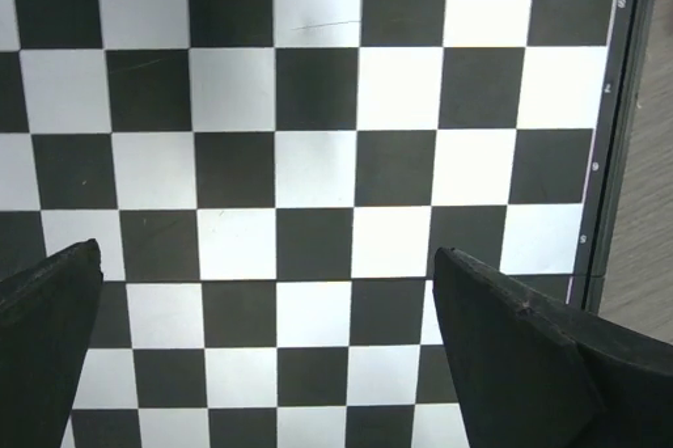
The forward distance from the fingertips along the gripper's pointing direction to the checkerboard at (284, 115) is 10.0 cm.
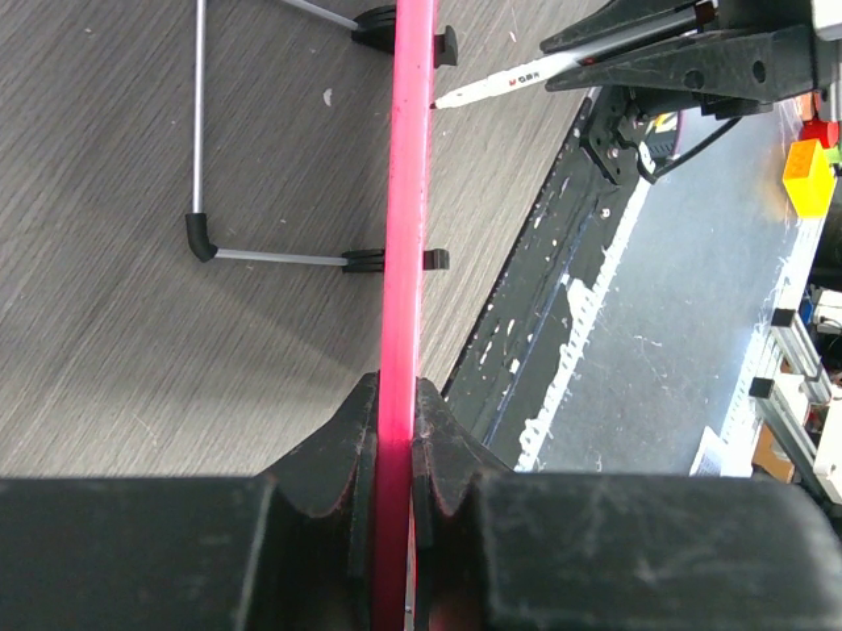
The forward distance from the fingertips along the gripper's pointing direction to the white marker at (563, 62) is 17.5 cm.
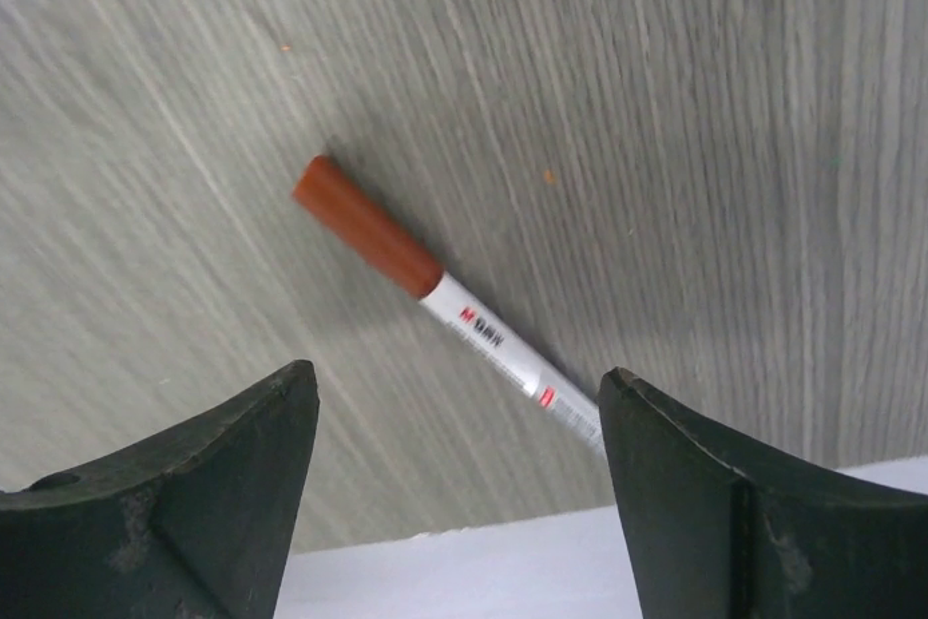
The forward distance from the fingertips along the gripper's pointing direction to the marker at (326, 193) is 2.4 cm.
